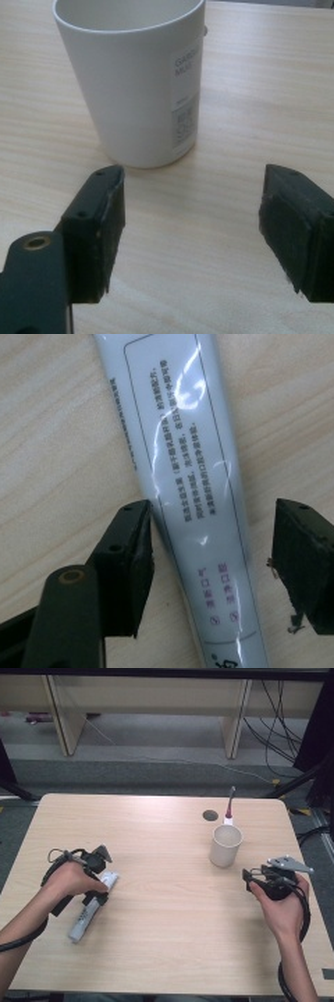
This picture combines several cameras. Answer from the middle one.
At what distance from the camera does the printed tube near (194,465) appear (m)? The printed tube near (194,465) sits about 0.102m away.
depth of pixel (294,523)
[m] Close to 0.082m.
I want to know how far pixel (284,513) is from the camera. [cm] That's 8.8cm.
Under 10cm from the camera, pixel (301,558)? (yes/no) Yes.
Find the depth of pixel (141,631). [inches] Roughly 5.3in from the viewpoint.
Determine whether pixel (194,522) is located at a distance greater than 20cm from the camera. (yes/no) No.
